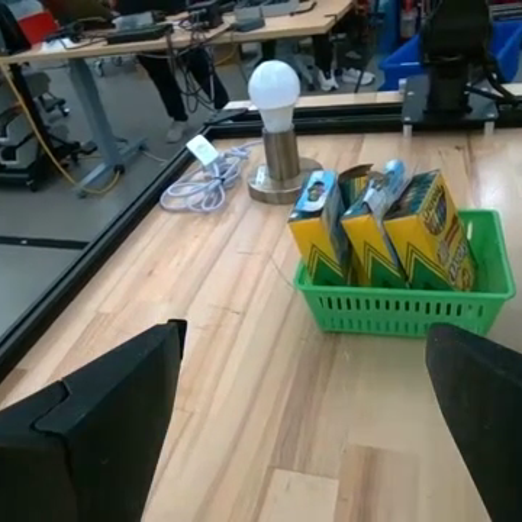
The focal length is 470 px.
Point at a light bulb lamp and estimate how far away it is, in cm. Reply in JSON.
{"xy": [276, 183], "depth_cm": 57.5}
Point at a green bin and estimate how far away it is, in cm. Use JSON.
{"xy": [395, 312], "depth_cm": 34.5}
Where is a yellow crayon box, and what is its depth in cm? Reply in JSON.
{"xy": [379, 266], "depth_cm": 35.2}
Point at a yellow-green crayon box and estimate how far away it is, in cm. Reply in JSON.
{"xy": [427, 232], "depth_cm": 33.3}
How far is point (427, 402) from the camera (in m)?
0.318
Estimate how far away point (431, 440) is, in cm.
29.5
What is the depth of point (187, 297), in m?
0.452
